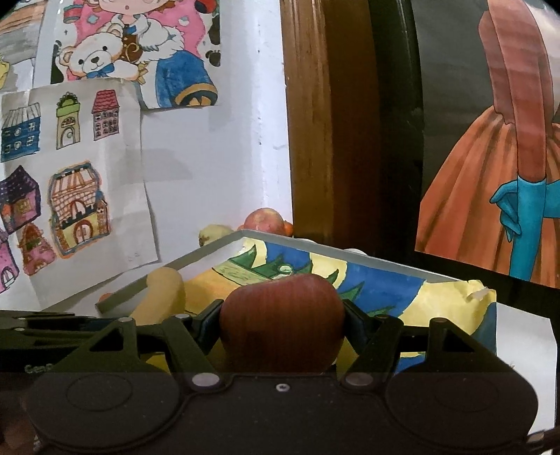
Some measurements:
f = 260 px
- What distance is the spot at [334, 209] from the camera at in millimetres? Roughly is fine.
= 414
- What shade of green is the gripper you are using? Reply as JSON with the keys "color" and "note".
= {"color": "black", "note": "The gripper is black, not green."}
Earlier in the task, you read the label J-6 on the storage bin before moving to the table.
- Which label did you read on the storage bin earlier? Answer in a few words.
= The label was J-6.
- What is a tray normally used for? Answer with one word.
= Carrying
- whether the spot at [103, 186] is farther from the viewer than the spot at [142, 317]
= yes
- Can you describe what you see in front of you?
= A black gripper holds a rounded reddish-brown object in front of a grey-rimmed tray with a blue and yellow pattern, with colourful cartoon pictures on the wall behind.
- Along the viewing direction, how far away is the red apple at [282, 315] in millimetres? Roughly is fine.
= 102
